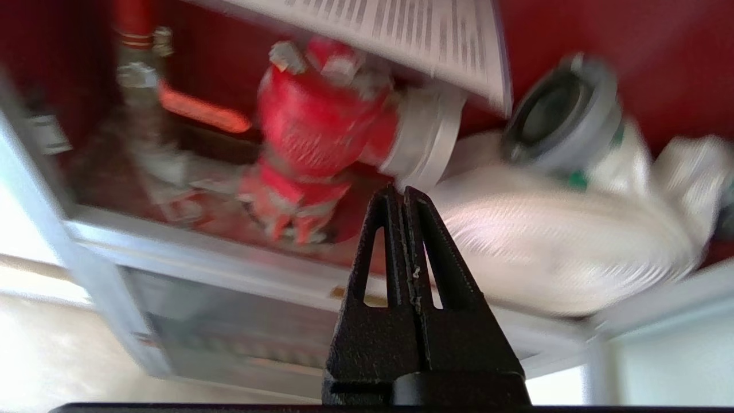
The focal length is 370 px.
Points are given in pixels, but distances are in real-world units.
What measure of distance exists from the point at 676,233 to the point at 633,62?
154mm

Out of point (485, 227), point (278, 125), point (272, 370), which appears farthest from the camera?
point (272, 370)

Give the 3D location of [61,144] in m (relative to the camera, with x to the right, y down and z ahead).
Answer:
(-0.254, -0.051, 0.308)

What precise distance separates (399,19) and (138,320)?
0.600 m

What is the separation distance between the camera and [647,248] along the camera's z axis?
338mm

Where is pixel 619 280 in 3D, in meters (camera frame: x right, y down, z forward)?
(0.262, 0.078, 0.382)

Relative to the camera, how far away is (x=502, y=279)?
42.5 cm

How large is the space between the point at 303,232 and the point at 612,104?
29.5cm

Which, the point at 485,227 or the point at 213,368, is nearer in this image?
the point at 485,227

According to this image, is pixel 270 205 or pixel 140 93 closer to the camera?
pixel 140 93

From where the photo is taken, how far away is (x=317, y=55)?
0.857ft

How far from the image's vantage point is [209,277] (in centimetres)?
41.5

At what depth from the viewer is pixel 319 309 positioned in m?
0.465

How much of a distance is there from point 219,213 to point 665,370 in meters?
0.497

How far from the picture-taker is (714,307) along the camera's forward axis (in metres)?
0.337

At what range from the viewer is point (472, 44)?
211 millimetres

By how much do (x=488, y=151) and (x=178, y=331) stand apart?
1.840 ft

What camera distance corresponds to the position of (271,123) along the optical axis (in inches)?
11.37

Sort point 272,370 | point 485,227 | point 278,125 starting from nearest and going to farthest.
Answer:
point 278,125 < point 485,227 < point 272,370

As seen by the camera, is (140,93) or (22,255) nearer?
(140,93)

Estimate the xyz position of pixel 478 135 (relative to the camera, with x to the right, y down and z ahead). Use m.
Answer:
(0.117, -0.074, 0.389)

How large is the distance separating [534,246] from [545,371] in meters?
0.291

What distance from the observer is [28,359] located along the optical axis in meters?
1.036
